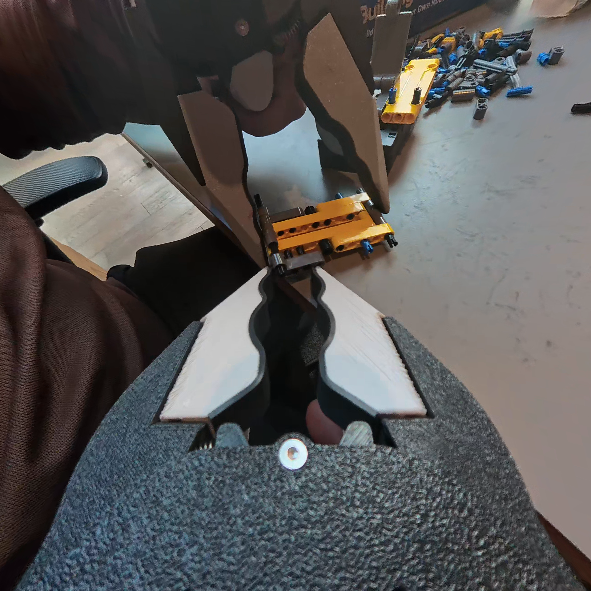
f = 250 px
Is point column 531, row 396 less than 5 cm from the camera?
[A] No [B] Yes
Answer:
[A] No
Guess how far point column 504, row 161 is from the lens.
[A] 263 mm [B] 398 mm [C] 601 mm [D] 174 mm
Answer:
[D] 174 mm
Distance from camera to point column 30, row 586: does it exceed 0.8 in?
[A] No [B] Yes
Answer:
[B] Yes
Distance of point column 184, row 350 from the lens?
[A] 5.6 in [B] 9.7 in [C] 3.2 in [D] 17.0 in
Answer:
[C] 3.2 in
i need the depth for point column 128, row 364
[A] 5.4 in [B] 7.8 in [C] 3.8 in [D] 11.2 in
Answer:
[B] 7.8 in
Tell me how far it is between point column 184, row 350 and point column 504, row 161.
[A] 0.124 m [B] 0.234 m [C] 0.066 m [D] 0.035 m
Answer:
[B] 0.234 m
